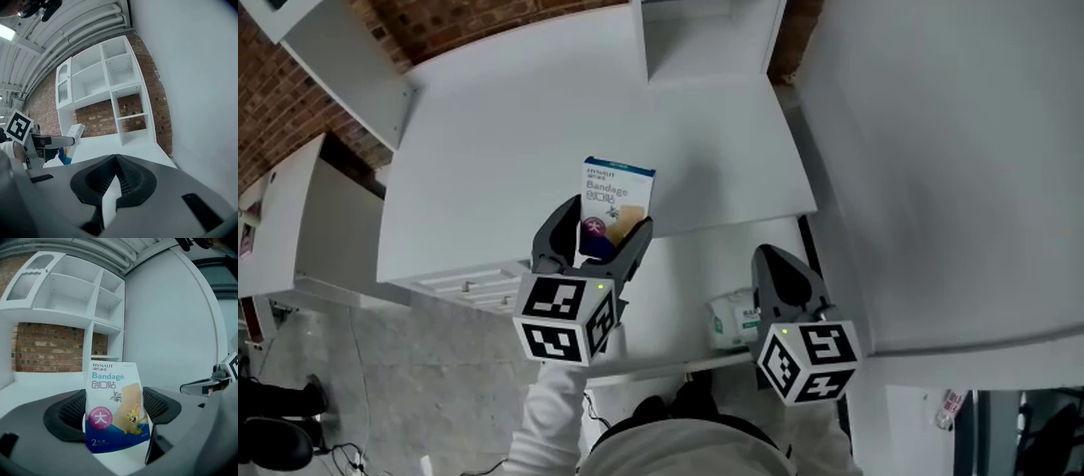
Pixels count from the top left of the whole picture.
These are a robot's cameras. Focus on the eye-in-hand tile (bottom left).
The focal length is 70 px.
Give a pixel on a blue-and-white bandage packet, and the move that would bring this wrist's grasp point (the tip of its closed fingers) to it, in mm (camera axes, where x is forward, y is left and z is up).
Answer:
(114, 401), offset (-35, 4, 0)

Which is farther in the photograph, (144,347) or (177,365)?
(144,347)

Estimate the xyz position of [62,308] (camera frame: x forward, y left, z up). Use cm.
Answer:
(44.0, 49.2, 43.9)

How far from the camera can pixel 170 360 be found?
0.575 meters

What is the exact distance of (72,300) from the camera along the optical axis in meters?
0.478

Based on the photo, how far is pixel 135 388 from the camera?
3.57 inches

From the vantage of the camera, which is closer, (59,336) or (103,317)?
(59,336)

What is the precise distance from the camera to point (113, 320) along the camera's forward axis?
692mm

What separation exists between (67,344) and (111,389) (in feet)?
2.306

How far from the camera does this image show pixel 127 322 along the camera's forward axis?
0.991 meters

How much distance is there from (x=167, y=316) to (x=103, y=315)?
0.676m

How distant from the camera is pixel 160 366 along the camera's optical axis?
25.48 inches

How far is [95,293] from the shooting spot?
0.412m

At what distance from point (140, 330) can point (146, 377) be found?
0.569m

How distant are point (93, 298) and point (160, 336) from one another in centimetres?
69.9

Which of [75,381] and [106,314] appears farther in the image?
[106,314]

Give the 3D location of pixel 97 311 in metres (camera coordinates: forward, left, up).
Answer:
(0.663, 0.223, 0.495)

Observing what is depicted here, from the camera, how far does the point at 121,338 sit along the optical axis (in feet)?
1.996
